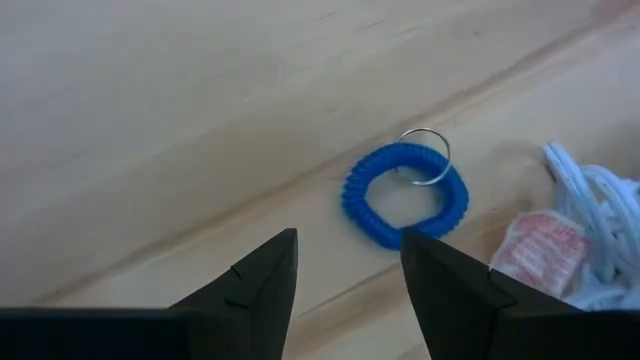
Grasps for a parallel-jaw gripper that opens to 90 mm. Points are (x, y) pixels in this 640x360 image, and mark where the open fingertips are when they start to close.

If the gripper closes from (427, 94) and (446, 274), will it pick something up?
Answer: Yes

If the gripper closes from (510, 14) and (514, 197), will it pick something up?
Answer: No

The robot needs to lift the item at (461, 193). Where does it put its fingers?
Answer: [[318, 181], [477, 207]]

